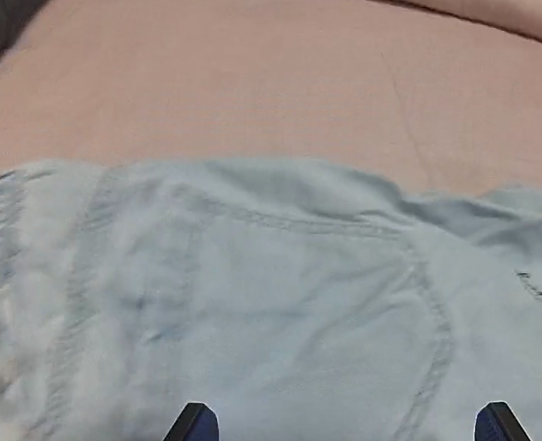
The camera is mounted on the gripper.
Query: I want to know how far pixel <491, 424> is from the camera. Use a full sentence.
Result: Pixel <491, 424> appears at a camera distance of 3.5 inches.
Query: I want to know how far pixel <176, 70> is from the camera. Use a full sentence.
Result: Pixel <176, 70> appears at a camera distance of 11.5 inches.
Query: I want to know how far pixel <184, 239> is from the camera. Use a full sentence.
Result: Pixel <184, 239> appears at a camera distance of 7.5 inches.
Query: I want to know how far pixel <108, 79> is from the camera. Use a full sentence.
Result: Pixel <108, 79> appears at a camera distance of 11.1 inches.
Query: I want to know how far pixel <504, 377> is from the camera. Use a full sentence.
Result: Pixel <504, 377> appears at a camera distance of 5.8 inches.
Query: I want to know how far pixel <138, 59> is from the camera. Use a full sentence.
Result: Pixel <138, 59> appears at a camera distance of 11.9 inches.
